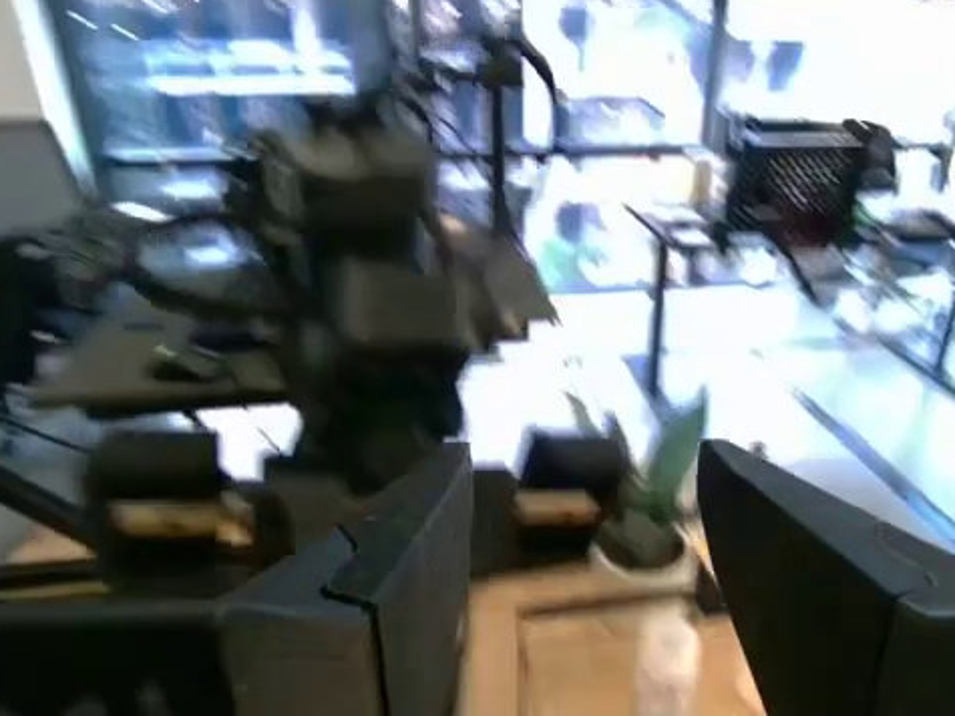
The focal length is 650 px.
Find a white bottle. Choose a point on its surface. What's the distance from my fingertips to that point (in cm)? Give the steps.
Where the fingertips would meet: pixel (596, 466), depth: about 10.9 cm
White bottle: pixel (670, 638), depth: about 36.4 cm
Ahead = object depth - fingertip depth = 36.4 - 10.9 = 25.5 cm
Right of the fingertips: about 6.7 cm
Down from the fingertips: about 14.1 cm
Distance = sqrt(ahead^2 + right^2 + down^2) = sqrt(25.5^2 + 6.7^2 + 14.1^2) = 29.9 cm
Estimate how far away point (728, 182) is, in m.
2.218
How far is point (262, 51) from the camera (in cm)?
318.8
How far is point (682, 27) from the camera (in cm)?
318.5
